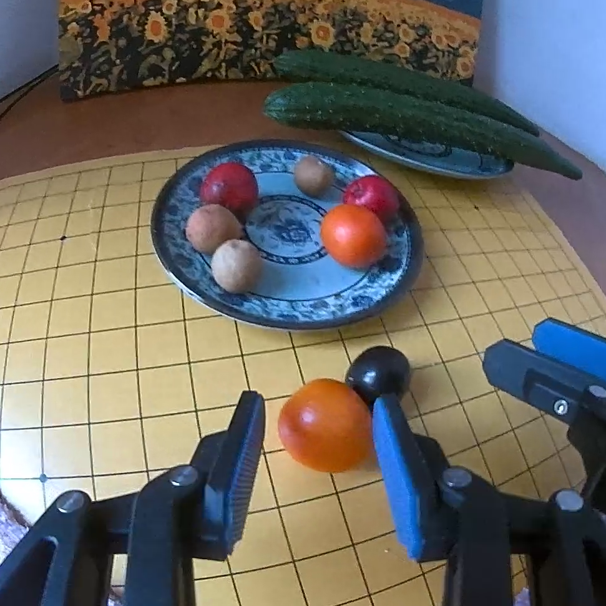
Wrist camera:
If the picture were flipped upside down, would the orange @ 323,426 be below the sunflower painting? no
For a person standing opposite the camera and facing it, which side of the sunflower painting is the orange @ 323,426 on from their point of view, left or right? left
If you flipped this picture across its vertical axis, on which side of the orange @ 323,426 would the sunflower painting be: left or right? right
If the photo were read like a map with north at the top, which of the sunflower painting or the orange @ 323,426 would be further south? the orange
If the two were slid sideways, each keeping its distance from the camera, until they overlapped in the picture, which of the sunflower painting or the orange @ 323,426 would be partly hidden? the sunflower painting
